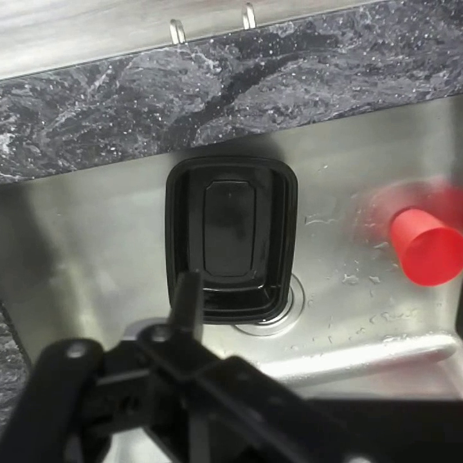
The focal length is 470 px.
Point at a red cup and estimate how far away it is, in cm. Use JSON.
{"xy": [427, 247], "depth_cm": 53.0}
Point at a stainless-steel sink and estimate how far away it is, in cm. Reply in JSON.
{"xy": [105, 251], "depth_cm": 61.2}
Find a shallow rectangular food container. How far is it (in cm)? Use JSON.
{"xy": [231, 225], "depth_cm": 60.4}
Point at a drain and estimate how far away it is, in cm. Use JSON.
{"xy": [298, 309], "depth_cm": 66.4}
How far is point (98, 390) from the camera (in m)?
0.104
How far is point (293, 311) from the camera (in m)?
0.664
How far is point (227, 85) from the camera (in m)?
0.399
